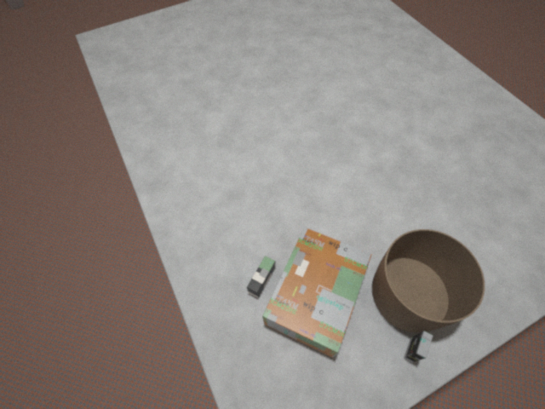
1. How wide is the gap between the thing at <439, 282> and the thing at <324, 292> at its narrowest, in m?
0.02 m.
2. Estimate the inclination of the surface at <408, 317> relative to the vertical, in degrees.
1 deg.
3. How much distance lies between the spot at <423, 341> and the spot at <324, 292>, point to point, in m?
0.19 m.
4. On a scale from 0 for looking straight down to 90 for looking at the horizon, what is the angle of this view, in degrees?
30 deg.
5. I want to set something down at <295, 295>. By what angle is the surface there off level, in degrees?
0 deg.
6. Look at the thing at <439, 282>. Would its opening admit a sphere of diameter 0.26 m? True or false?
False.
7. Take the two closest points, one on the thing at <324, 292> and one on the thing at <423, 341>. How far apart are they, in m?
0.12 m.
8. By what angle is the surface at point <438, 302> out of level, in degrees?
0 deg.
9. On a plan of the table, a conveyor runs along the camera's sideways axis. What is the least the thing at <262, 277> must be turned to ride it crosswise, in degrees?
30 deg.
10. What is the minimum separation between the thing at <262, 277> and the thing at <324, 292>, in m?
0.03 m.
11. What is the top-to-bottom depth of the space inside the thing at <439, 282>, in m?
0.12 m.
